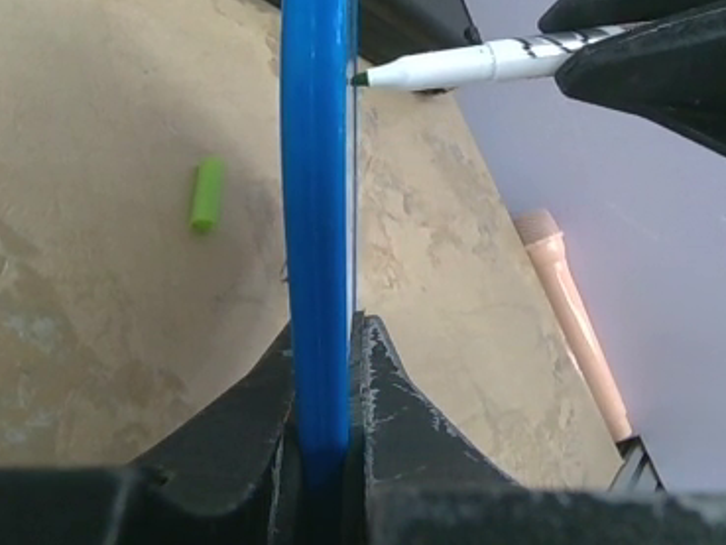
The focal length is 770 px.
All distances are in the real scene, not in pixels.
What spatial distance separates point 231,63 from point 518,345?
0.328m

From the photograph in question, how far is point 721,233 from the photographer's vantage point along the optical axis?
2.248 ft

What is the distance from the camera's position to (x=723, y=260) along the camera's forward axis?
68.8 centimetres

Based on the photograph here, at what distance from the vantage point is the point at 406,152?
60.2cm

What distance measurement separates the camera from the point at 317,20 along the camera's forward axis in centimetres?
6.6

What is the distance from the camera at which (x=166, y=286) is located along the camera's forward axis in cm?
33.4

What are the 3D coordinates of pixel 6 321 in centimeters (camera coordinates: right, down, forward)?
(-12.2, 1.7, 26.7)

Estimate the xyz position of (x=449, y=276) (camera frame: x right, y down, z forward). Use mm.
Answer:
(64, 2, 571)

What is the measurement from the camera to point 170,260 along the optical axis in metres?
0.342

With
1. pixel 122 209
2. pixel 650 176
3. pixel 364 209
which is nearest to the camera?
pixel 122 209

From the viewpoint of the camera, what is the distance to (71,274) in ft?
0.972

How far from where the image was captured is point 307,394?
8.3 centimetres

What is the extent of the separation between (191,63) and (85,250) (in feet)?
0.496

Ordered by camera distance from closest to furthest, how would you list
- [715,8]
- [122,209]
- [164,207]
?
1. [715,8]
2. [122,209]
3. [164,207]

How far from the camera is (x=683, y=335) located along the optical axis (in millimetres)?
716

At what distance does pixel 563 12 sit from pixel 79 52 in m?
0.248

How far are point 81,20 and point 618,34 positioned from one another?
274 millimetres

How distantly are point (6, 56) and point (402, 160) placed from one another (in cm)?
32.9

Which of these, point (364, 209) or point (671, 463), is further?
point (671, 463)

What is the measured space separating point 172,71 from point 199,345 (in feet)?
0.498

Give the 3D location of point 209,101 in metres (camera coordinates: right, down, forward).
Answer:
(-0.084, -0.093, 0.414)

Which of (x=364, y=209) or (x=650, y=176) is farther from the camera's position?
(x=650, y=176)
